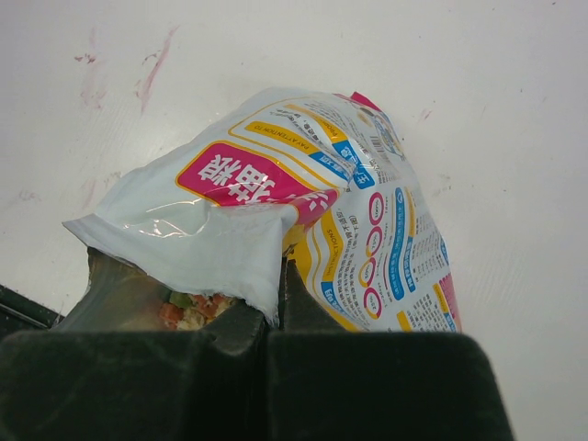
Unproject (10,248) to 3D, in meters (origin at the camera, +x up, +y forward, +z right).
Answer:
(-0.030, 0.413, -0.331)

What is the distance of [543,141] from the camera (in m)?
0.413

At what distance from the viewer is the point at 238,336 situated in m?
0.076

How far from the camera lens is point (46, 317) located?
15.95 inches

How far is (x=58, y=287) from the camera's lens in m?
0.408

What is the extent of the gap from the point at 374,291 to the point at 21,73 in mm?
493

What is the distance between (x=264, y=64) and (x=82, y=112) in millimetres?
225

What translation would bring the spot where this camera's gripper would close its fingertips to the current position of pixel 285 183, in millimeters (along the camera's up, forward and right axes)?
(37, 11, 1)

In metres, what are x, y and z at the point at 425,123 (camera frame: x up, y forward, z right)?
(0.115, 0.418, 0.150)

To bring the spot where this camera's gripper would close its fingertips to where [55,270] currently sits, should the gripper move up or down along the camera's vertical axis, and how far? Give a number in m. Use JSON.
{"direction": "down", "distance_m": 0.035}

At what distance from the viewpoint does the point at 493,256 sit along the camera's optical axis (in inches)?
15.83

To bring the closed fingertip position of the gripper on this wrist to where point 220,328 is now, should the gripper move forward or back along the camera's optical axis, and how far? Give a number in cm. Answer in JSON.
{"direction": "back", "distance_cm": 6.8}

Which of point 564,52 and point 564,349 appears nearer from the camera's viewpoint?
point 564,349

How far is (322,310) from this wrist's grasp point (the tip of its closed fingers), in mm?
57

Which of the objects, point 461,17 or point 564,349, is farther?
point 461,17

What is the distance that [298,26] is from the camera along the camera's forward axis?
0.432 metres

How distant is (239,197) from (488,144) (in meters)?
0.368

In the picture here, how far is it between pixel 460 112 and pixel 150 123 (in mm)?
365

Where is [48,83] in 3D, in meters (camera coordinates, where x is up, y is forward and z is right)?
(0.169, 0.431, -0.300)

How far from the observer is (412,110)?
42.0 centimetres

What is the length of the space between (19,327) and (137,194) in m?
0.375

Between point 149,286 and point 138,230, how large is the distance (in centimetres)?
2.4

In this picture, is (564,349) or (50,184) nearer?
(564,349)

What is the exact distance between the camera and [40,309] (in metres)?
0.406

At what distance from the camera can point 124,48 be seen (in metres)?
0.433
